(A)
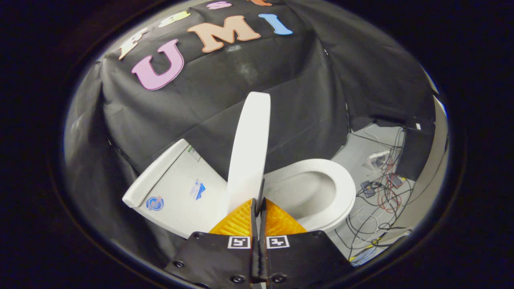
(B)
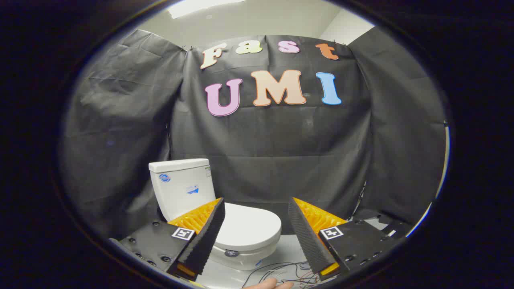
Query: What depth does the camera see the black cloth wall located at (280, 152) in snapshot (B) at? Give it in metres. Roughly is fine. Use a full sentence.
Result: The camera depth at the black cloth wall located at (280, 152) in snapshot (B) is 0.87 metres.
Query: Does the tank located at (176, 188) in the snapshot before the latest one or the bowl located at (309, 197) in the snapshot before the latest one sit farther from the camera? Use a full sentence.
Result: Of the tank located at (176, 188) in the snapshot before the latest one and the bowl located at (309, 197) in the snapshot before the latest one, the more remote from the camera is the bowl.
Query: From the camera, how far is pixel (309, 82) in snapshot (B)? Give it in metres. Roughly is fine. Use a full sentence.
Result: The estimated depth of pixel (309, 82) in snapshot (B) from the camera is 0.78 metres.
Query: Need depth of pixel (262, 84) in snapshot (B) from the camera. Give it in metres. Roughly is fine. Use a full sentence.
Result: The estimated depth of pixel (262, 84) in snapshot (B) from the camera is 0.80 metres.
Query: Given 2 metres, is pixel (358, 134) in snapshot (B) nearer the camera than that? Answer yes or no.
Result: yes
